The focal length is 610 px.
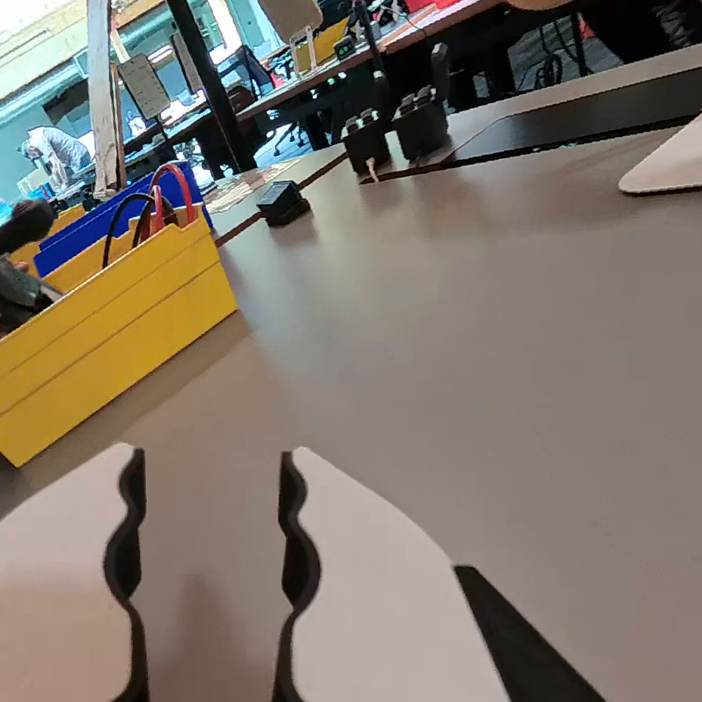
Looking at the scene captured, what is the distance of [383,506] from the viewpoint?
109 mm

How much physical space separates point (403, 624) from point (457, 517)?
18.3cm

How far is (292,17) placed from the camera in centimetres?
287.9

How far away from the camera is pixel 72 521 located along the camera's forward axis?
0.09 m

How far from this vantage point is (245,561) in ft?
0.91

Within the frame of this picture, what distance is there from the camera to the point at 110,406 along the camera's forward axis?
1.761ft

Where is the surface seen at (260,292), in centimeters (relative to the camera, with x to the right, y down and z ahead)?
(-9.9, -5.1, 63.7)

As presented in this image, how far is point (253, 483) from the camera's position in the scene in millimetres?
335

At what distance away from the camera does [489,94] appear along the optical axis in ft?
8.98

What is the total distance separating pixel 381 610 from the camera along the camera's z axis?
83mm

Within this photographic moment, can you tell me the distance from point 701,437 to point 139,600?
9.77 inches

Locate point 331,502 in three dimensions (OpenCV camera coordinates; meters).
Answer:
(-0.004, 0.028, 0.108)

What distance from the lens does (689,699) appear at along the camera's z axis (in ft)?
0.55

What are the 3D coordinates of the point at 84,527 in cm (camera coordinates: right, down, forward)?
(-4.4, 2.9, 9.0)
